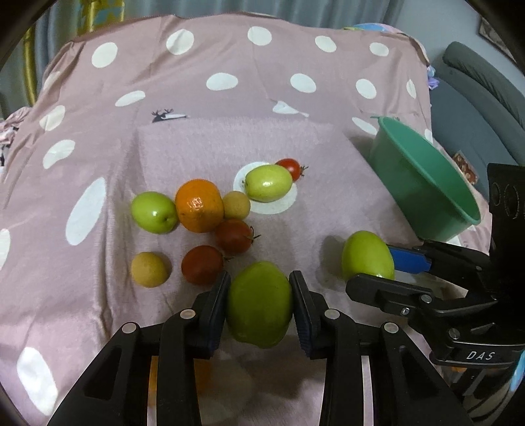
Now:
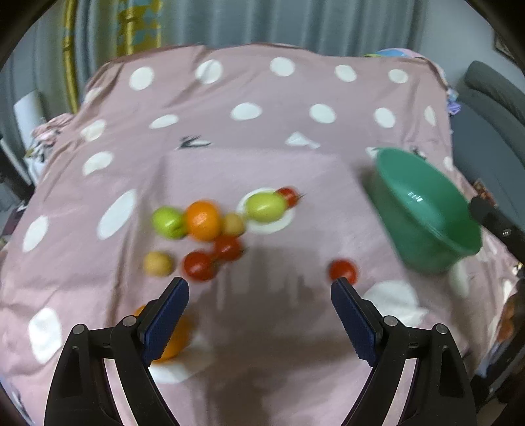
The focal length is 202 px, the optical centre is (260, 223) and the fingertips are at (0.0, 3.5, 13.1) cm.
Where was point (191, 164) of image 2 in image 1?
[171, 138]
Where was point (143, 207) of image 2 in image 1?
[118, 197]
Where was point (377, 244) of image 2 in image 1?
[394, 218]
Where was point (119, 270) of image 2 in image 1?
[102, 286]
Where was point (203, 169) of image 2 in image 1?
[186, 144]
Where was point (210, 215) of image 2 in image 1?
[209, 195]
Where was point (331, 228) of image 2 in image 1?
[344, 203]
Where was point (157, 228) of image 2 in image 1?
[142, 221]
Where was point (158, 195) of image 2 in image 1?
[134, 179]
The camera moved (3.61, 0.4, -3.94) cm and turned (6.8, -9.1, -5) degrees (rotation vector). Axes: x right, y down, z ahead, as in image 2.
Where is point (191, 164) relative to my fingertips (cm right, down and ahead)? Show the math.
Match in image 1: (171, 138)
Lens distortion: too large to triangulate
Depth by eye: about 26.7 cm
Right of the camera: about -9.7 cm
Down from the camera: about -8.4 cm
Offset = (right, down, depth) - fingertips = (-9.7, -8.4, 26.7) - (0.0, 3.5, 13.1) = (-9.7, -11.9, 13.6) cm
Would closing now pinch that exact spot? no
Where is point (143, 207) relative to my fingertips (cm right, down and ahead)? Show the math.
Match in image 1: (118, 197)
Lens distortion: too large to triangulate
Depth by eye: about 20.2 cm
Right of the camera: about -13.3 cm
Down from the camera: about -1.8 cm
Offset = (right, down, depth) - fingertips = (-13.3, -1.8, 20.2) - (0.0, 3.5, 13.1) = (-13.3, -5.3, 7.1) cm
Would closing now pinch that exact spot? no
